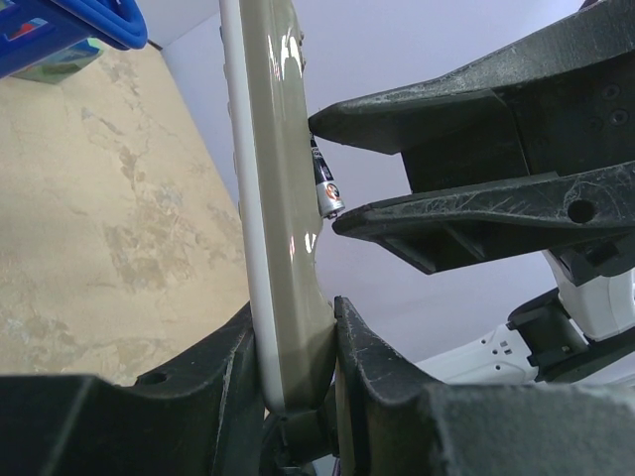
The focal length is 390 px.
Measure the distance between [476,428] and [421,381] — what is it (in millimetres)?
42

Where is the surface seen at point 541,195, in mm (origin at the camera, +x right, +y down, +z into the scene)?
(71, -15, 125)

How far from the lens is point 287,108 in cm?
10.7

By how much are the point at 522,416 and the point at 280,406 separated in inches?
3.13

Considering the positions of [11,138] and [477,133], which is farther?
[11,138]

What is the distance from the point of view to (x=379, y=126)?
0.436 ft

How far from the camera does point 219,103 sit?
2.713ft

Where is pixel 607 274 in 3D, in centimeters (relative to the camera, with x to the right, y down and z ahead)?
(19.7, 2.3, 26.5)

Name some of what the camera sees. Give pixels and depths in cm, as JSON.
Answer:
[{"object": "grey remote control", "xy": [273, 198], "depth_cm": 10.2}]

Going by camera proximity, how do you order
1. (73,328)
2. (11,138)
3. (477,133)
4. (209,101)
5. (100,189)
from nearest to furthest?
(477,133) < (73,328) < (11,138) < (100,189) < (209,101)

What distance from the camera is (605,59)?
129mm

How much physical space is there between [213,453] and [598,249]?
0.275 m

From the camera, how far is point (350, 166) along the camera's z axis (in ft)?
2.564

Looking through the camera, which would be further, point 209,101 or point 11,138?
point 209,101

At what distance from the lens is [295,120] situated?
0.111 meters

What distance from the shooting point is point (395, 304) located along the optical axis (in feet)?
2.542

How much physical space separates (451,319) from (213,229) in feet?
1.576

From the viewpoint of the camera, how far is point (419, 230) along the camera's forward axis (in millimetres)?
135
